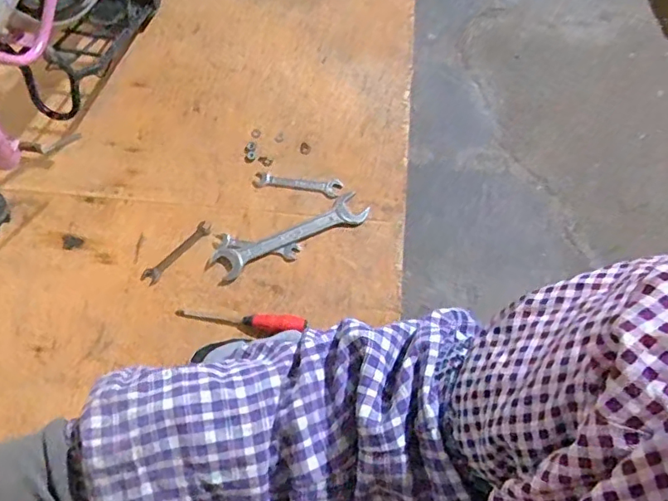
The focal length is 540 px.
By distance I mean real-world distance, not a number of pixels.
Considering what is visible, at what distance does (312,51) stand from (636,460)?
1020 mm

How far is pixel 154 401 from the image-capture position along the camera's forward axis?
1.100 ft

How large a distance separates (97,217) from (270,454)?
740mm

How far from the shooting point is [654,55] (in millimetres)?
1094

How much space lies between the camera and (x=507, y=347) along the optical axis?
0.930 feet

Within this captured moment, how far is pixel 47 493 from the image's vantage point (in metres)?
0.329

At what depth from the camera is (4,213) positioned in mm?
532

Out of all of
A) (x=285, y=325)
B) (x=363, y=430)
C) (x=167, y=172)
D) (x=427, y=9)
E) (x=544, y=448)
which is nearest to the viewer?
(x=544, y=448)

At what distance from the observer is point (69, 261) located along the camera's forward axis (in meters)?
0.924

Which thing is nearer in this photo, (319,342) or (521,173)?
(319,342)

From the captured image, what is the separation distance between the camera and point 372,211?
95.5cm

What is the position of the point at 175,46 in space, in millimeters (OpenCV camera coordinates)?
(-321, -411, 1086)

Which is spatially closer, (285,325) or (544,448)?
(544,448)

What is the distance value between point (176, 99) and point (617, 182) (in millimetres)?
856

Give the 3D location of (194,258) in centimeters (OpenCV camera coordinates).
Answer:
(-24.1, 1.4, 92.7)

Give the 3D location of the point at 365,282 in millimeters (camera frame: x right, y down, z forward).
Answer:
(54, 56, 941)

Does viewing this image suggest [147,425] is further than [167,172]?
No

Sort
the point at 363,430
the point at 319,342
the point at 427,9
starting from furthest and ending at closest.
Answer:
the point at 427,9
the point at 319,342
the point at 363,430

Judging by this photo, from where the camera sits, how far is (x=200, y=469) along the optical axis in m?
0.327

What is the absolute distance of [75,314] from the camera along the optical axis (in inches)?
35.71

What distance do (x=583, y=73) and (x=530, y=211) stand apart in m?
0.338

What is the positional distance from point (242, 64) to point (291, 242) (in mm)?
380

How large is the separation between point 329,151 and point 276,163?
0.100 meters
